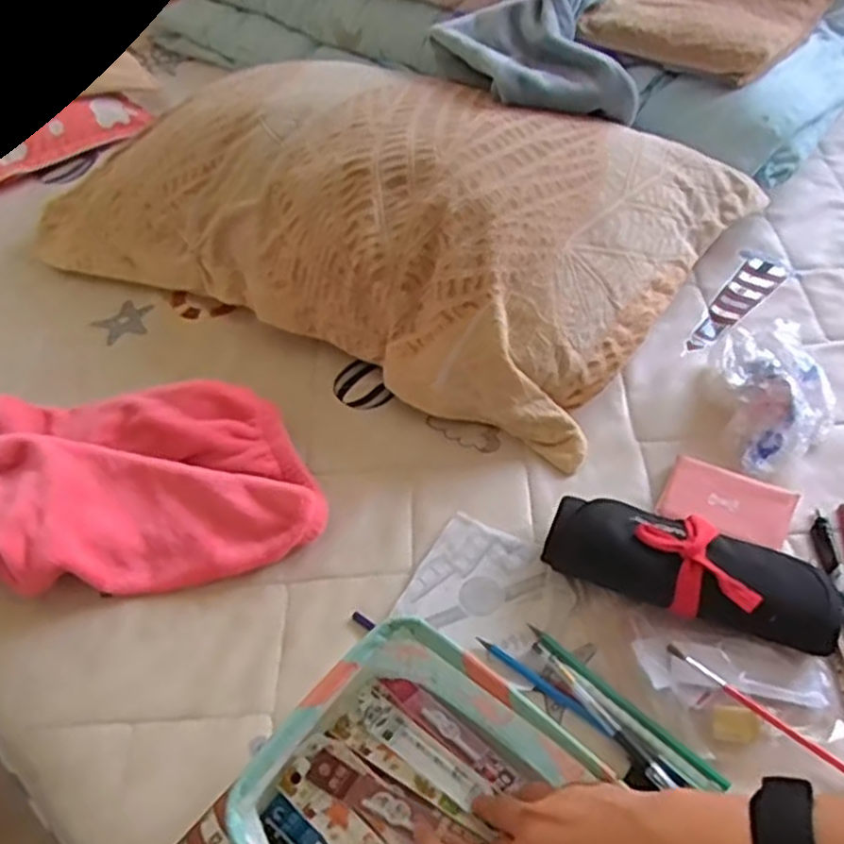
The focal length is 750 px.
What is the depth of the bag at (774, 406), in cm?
67.9
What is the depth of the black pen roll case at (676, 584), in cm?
58.0
